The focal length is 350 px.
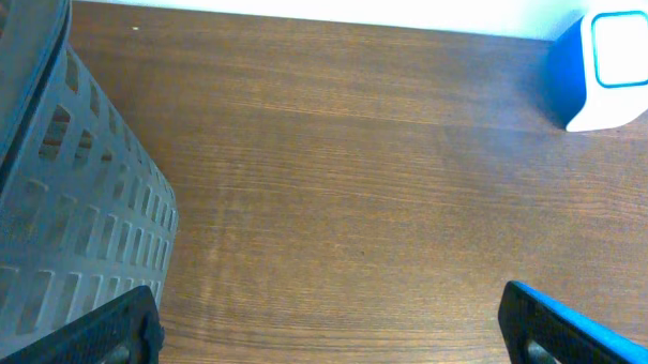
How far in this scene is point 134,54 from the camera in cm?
46.4

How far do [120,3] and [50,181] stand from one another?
43.9 centimetres

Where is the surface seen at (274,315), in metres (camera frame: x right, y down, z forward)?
(-0.051, 0.138, 0.361)

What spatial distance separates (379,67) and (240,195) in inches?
9.71

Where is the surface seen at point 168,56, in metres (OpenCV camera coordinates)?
(-0.207, -0.167, 0.464)

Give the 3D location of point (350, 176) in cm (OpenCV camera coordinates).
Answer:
(3.2, -0.7, 41.3)

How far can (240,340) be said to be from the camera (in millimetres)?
353

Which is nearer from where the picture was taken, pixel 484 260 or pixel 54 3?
pixel 54 3

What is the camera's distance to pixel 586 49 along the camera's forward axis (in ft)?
1.256

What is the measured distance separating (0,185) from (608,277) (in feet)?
1.684

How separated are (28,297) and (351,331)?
0.275 meters

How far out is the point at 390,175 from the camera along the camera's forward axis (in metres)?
0.413

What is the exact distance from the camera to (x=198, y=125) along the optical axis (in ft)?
1.414

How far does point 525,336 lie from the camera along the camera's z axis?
0.083 metres

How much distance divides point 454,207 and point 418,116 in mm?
124

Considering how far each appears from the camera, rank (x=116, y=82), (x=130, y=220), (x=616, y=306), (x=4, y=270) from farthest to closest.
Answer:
1. (x=116, y=82)
2. (x=616, y=306)
3. (x=130, y=220)
4. (x=4, y=270)

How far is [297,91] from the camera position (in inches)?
17.69

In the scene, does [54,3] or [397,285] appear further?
[397,285]

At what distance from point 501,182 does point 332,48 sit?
0.913 ft

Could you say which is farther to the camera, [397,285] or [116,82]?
[116,82]

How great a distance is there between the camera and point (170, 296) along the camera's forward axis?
1.200 feet

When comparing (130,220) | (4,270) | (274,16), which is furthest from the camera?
(274,16)

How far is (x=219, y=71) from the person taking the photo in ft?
1.500
